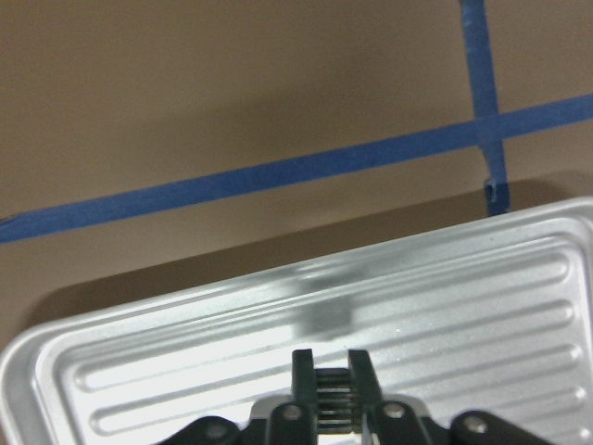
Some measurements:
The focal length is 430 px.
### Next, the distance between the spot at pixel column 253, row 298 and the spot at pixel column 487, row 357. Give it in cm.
10.2

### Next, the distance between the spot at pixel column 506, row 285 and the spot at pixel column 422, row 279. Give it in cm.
3.6

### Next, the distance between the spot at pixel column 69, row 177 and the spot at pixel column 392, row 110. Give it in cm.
12.8

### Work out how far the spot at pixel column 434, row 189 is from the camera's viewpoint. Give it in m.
0.173

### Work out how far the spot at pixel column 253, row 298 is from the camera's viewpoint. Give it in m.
0.172

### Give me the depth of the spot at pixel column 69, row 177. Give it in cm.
16.6

